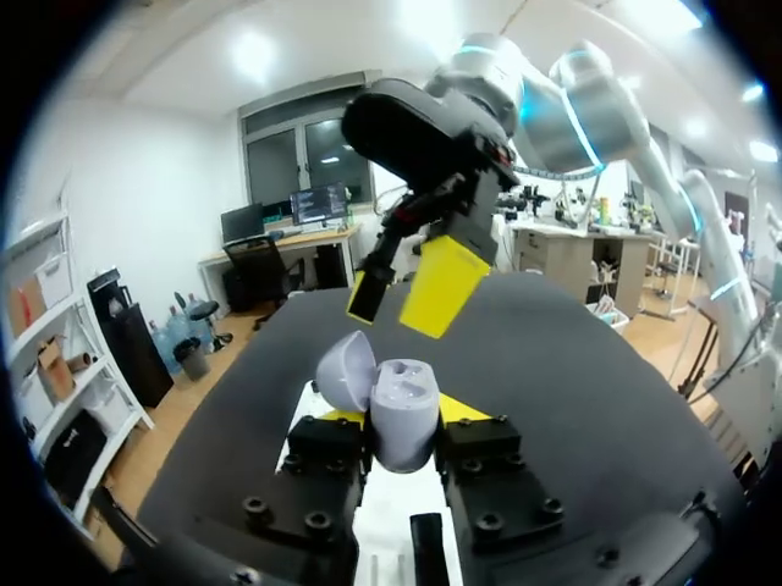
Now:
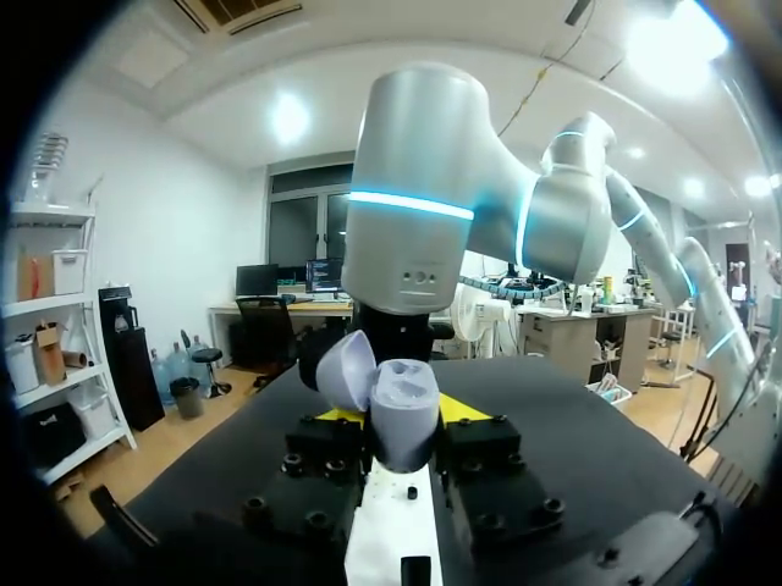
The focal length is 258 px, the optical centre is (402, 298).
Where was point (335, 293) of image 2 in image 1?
[323, 221]
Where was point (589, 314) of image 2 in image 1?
[585, 233]
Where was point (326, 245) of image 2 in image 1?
[309, 175]
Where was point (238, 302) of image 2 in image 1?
[227, 249]
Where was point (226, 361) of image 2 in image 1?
[224, 311]
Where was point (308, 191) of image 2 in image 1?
[284, 124]
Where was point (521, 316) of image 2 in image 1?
[515, 232]
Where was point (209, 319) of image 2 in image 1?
[200, 273]
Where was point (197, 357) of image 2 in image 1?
[195, 314]
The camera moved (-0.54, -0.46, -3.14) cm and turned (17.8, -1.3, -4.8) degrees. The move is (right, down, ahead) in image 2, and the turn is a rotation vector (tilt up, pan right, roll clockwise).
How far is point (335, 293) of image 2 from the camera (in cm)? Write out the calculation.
In image 1: (323, 221)
Lens distortion: small
Corrected for the turn = (323, 221) rotated by (-17.8, 1.3, 4.8) degrees = (336, 298)
Shift in y = 298 − 293 = 5 px, too small to triangulate
Depth ≈ 248.7 cm
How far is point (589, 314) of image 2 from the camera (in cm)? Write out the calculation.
In image 1: (585, 233)
Lens distortion: too large to triangulate
Depth ≈ 129.9 cm
